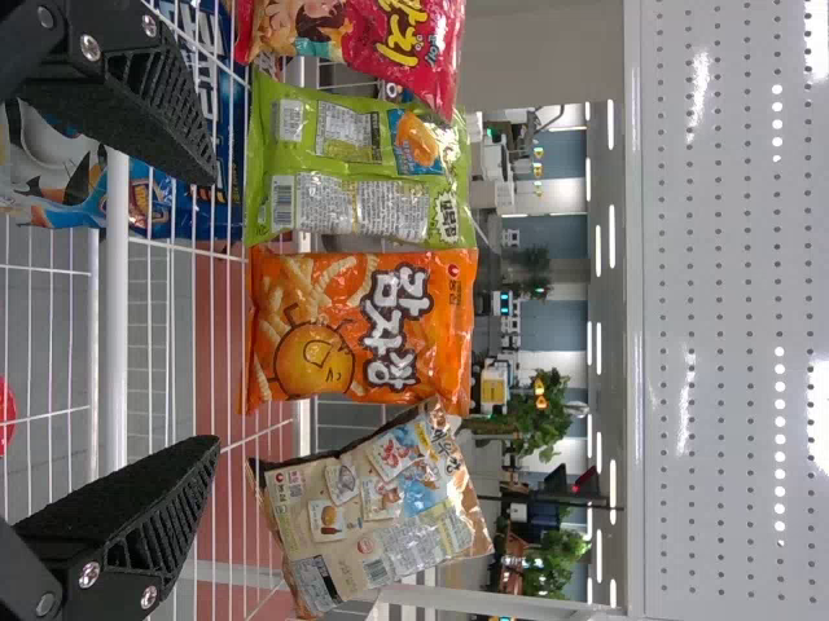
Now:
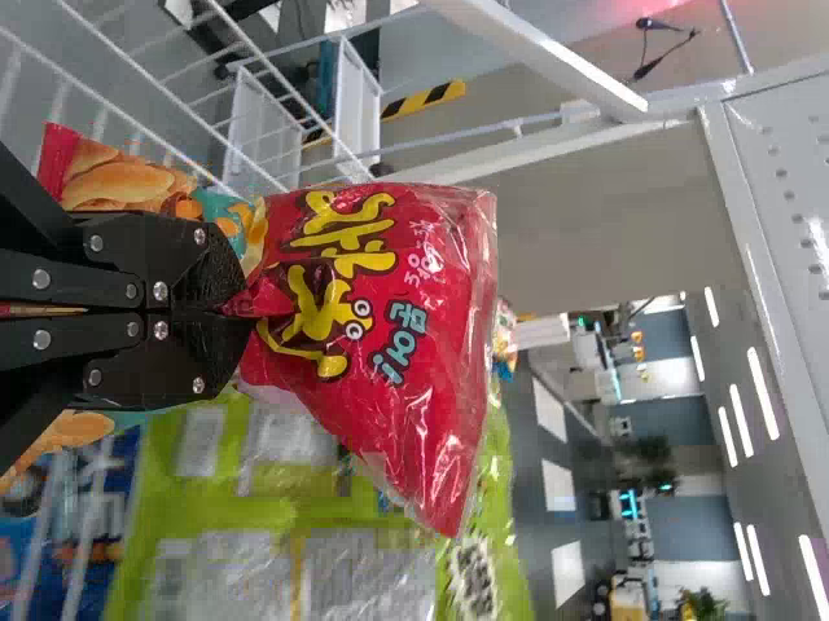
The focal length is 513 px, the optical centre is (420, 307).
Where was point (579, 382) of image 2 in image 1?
[480, 191]
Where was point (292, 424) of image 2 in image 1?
[342, 118]
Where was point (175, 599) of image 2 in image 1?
[286, 208]
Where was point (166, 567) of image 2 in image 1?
[278, 191]
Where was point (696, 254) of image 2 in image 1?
[606, 66]
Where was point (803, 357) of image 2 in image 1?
[642, 101]
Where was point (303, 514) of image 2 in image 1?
[354, 171]
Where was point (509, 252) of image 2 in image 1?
hidden
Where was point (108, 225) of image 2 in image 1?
moved
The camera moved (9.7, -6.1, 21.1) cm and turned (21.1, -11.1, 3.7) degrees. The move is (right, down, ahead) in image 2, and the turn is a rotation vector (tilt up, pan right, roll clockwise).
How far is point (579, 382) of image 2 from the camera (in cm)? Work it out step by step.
Same point in image 1: (480, 191)
Lens distortion: small
With the camera's turn undone = (480, 191) rotated by (-21.1, 11.1, -3.7) degrees = (582, 375)
Disparity in y = 375 − 382 = -7 px, too small to triangulate
Depth ≈ 721.4 cm
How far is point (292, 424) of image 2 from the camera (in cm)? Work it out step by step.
Same point in image 1: (342, 118)
Lens distortion: small
With the camera's turn undone = (342, 118) rotated by (-21.1, 11.1, -3.7) degrees = (439, 318)
Disparity in x = 439 − 292 = 147 px
Pixels from centre = 439 − 420 = 19 px
Depth = (focal length × move right − pixels from centre × move ahead) ÷ disparity = (513 × 9.7 − 19 × 21.1) ÷ 147 = (4976.1 − 400.9) ÷ 147 = 4575.2 ÷ 147 = 31.1 cm
